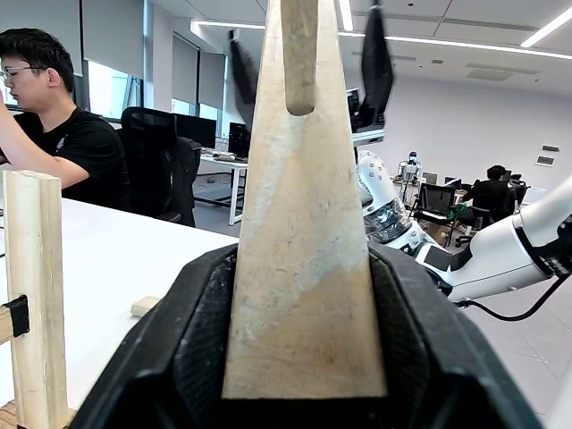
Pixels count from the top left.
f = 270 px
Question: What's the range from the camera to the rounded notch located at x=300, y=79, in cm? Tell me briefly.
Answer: I'd estimate 7.7 centimetres.

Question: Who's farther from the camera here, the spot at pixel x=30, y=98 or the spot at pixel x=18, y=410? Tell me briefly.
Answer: I'd go with the spot at pixel x=30, y=98.

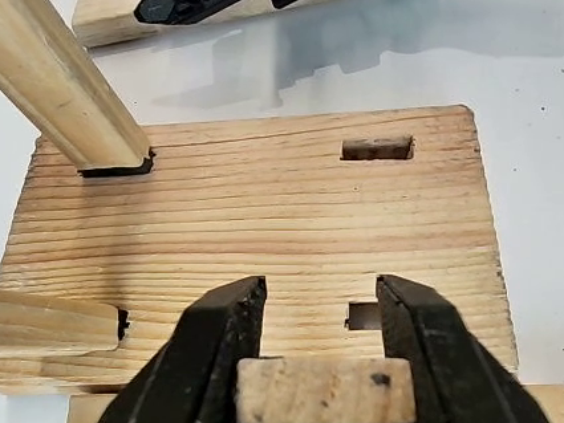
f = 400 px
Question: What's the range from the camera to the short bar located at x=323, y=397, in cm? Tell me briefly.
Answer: I'd estimate 6.4 centimetres.

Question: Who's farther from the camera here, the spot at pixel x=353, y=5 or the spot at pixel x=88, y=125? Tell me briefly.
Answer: I'd go with the spot at pixel x=353, y=5.

